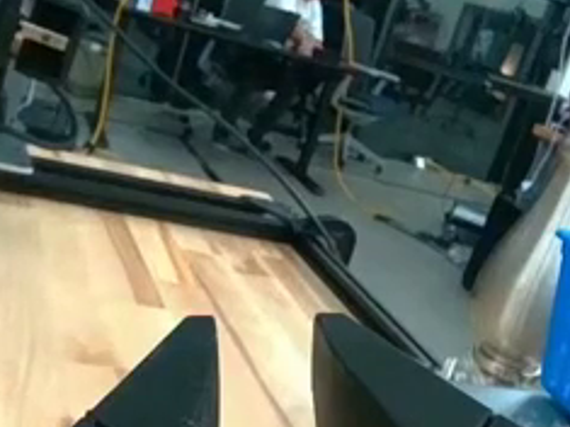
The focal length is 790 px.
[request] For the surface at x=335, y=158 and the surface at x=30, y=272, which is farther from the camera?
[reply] the surface at x=335, y=158
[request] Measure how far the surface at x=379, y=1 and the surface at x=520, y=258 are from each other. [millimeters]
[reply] 4716 millimetres
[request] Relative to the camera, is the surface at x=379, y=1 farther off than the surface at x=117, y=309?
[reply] yes
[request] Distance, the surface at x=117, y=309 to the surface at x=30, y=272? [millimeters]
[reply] 74 millimetres
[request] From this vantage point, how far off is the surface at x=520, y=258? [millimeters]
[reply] 411 millimetres
